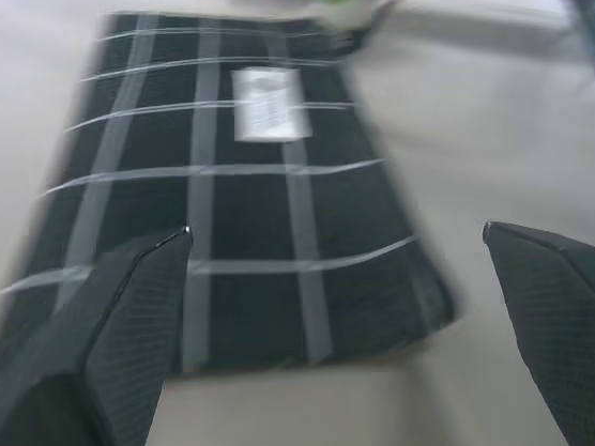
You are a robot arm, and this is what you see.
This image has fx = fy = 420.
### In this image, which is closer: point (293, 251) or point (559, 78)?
I'd say point (293, 251).

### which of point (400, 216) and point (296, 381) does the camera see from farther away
Point (400, 216) is more distant.

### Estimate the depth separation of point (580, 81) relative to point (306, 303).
by 6 in

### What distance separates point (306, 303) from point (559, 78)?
~10 in

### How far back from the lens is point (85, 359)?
2 in.

